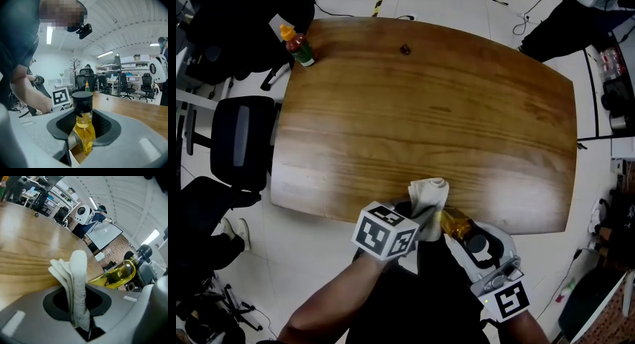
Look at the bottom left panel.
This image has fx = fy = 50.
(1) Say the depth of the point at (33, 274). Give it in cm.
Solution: 6.5 centimeters, roughly.
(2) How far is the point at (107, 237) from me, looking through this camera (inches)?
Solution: Close to 52.6 inches.
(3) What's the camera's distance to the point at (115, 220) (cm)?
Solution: Depth: 245.3 centimeters.
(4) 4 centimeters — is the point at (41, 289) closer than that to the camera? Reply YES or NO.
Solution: NO
